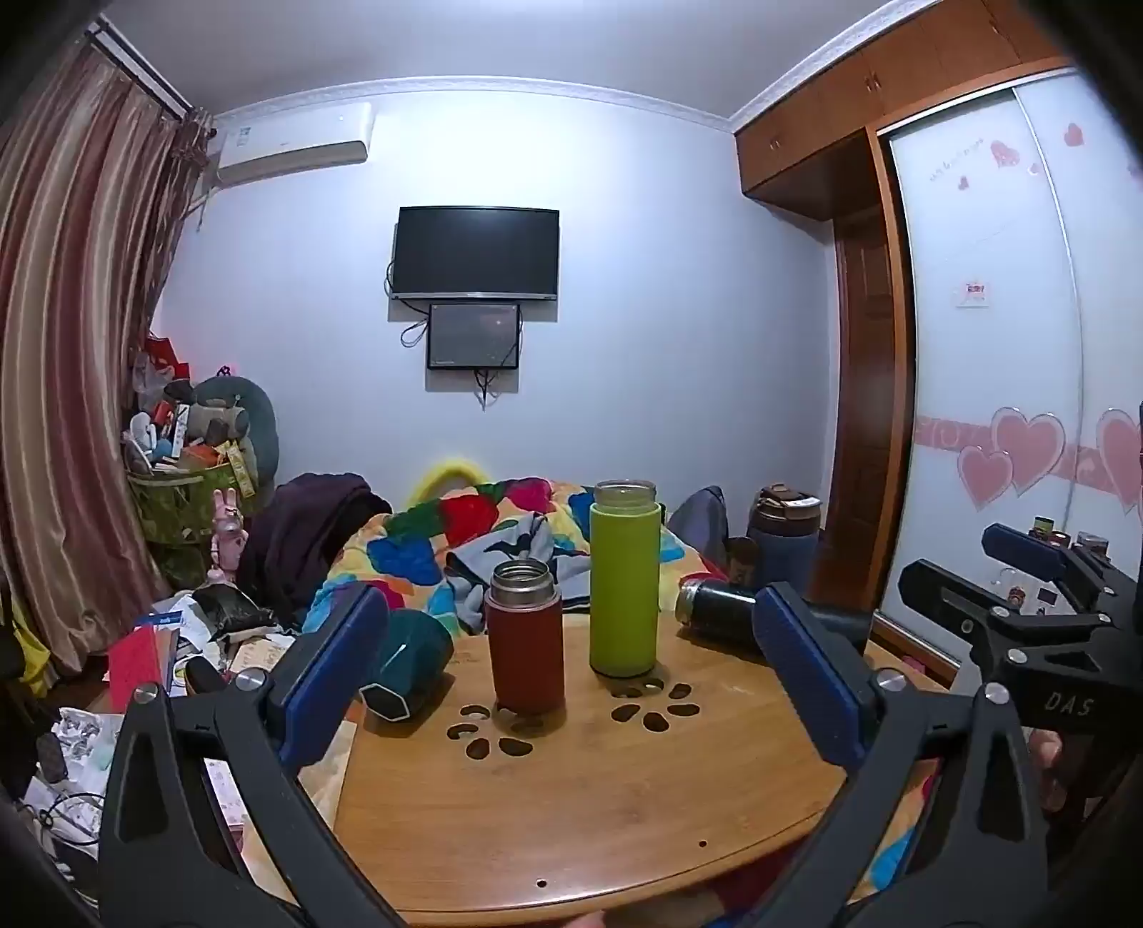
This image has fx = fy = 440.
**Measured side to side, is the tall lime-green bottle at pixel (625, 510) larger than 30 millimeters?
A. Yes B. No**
A. Yes

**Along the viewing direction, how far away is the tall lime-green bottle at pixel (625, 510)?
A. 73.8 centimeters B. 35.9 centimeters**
B. 35.9 centimeters

